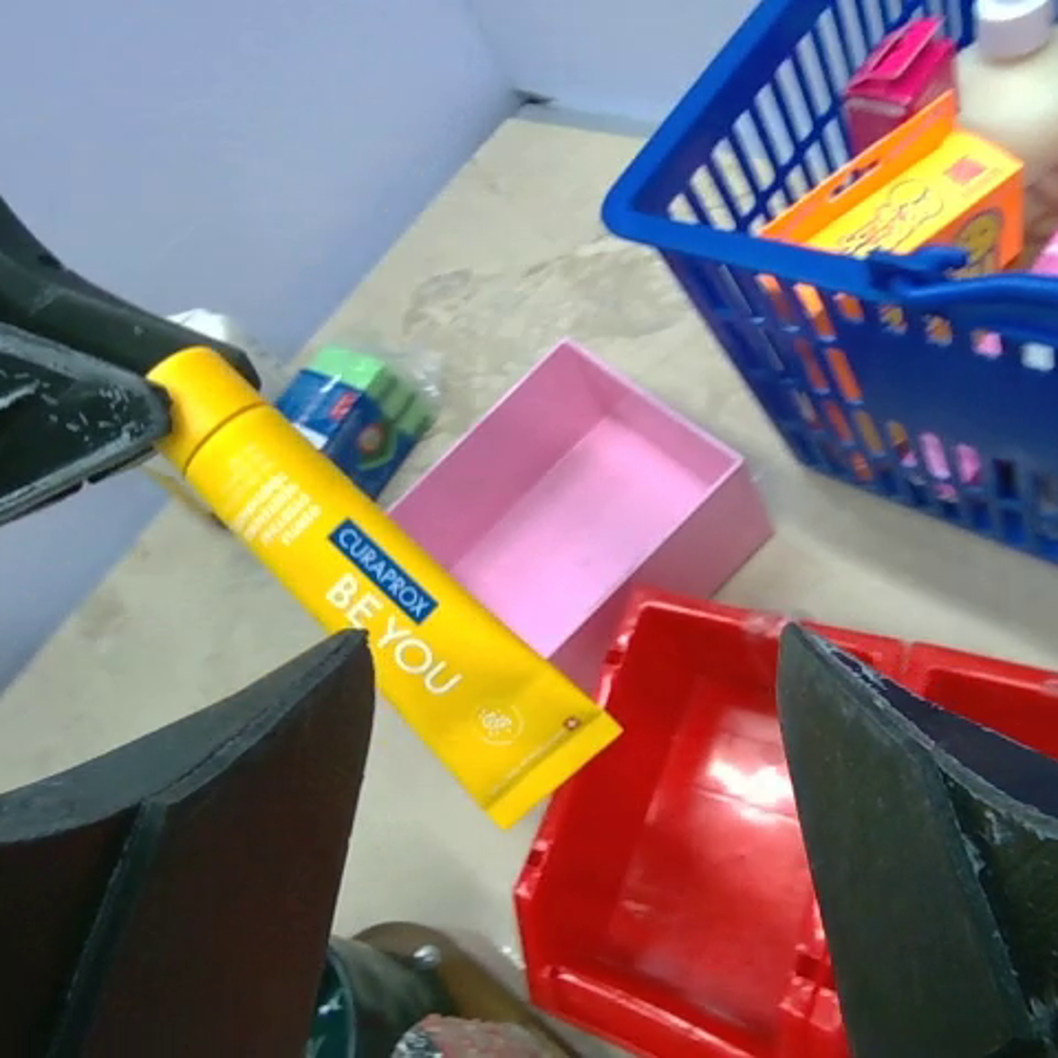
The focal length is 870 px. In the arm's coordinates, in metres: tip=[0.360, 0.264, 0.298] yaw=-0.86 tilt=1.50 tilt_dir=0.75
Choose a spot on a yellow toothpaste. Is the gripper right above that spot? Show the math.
Yellow toothpaste: at (512, 728)
Going straight down, the gripper lands at: (846, 937)
Error right in the picture ≈ -0.047 m
Error up in the picture ≈ 0.018 m
Picture right, in the arm's axes = (cos(yaw), sin(yaw)) = (cos(-0.86), sin(-0.86)) = (0.652, -0.758)
Picture up, in the arm's axes = (-sin(yaw), cos(yaw)) = (0.758, 0.652)
Move = error right × picture right + error up × picture up = -0.047 × (0.652, -0.758) + 0.018 × (0.758, 0.652) = (-0.017, 0.047) m
Goal = tip + move = (0.360, 0.264) + (-0.017, 0.047) = (0.343, 0.311) m
Length of the move = √((-0.017)² + 0.047²) = 0.050 m
Lined up (within 0.02 m)? 0.050 ≥ 0.02, so no
